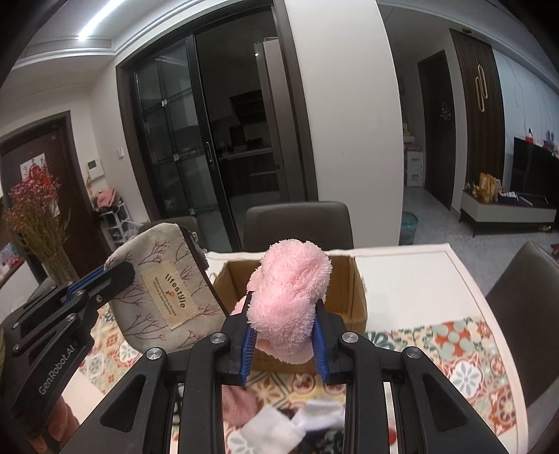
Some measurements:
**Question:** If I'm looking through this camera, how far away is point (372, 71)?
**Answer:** 897 mm from the camera.

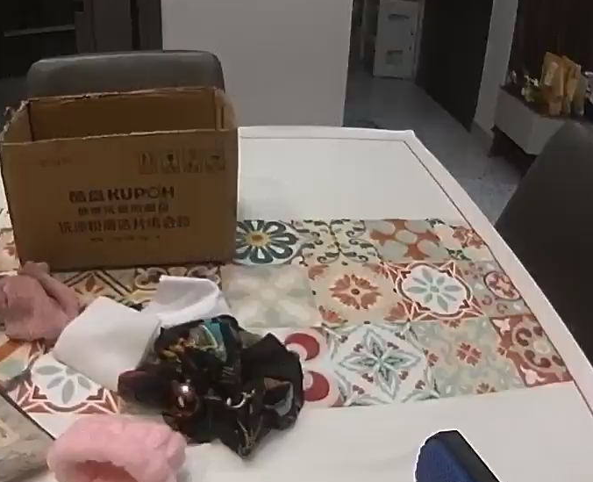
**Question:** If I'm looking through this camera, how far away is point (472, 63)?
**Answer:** 2995 mm from the camera.

